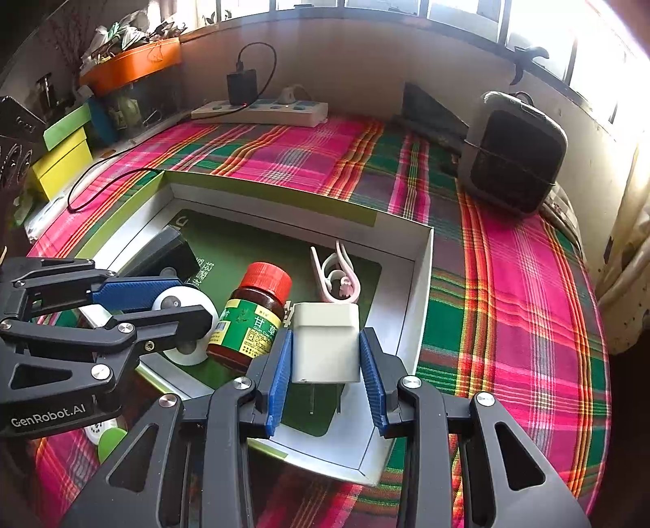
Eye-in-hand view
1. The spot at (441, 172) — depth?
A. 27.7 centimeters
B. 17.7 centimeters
A. 27.7 centimeters
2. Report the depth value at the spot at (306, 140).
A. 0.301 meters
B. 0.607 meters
A. 0.301 meters
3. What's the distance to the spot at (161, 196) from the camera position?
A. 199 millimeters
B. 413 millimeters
A. 199 millimeters
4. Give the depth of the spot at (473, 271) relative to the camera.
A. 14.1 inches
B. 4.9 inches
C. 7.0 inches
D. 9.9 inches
C. 7.0 inches
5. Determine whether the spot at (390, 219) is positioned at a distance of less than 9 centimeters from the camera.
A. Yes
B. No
B. No
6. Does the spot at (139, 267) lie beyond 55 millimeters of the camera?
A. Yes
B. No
A. Yes
